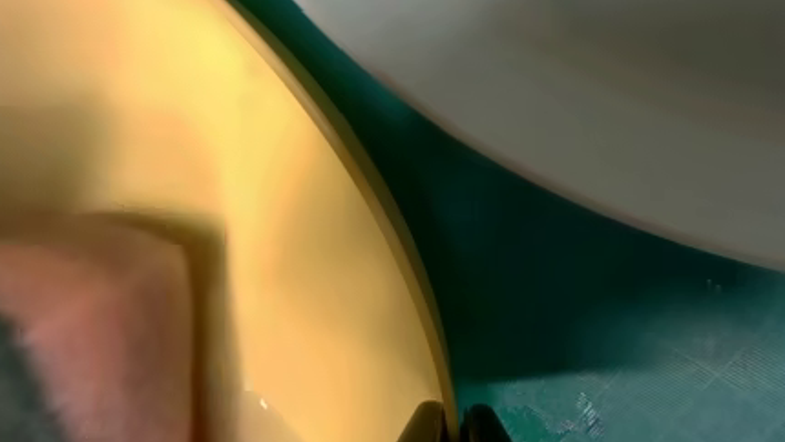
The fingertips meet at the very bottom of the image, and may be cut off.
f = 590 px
In the end effector's own frame, reaching the tray seen at x=732, y=406 takes a move of 1.8 inches to the right, 0.1 inches up and 0.2 inches forward.
